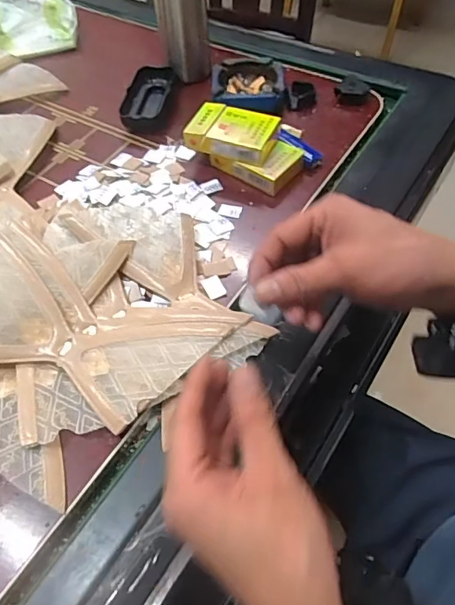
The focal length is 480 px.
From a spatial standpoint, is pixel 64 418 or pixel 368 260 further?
pixel 64 418

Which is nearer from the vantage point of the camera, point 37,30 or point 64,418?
point 64,418

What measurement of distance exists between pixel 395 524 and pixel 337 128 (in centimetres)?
45.8

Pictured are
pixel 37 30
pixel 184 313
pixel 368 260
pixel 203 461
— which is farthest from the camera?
pixel 37 30

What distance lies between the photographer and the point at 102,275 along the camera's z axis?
0.42 meters

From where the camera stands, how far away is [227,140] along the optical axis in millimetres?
510

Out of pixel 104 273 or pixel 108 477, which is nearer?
pixel 108 477

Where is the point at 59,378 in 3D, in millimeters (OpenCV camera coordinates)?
(-137, 62, 380)

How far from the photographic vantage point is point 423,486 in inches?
20.89

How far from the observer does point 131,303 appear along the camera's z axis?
431 millimetres

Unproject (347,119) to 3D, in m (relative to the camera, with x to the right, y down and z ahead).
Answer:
(0.145, -0.221, 0.589)

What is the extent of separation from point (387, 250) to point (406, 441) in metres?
0.37

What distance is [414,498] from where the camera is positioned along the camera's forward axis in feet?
1.73

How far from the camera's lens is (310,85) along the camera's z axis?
61.7cm

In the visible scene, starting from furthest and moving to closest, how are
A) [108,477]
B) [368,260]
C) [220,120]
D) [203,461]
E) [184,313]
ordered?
[220,120], [184,313], [108,477], [368,260], [203,461]

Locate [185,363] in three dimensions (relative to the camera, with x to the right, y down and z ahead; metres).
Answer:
(-0.033, 0.049, 0.373)

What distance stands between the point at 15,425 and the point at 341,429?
0.29 meters

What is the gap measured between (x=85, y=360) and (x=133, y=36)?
591 millimetres

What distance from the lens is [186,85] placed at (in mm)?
639

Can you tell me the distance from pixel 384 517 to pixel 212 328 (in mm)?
326

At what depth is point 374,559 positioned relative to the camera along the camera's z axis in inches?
20.31

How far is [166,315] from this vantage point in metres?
0.41

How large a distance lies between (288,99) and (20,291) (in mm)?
415
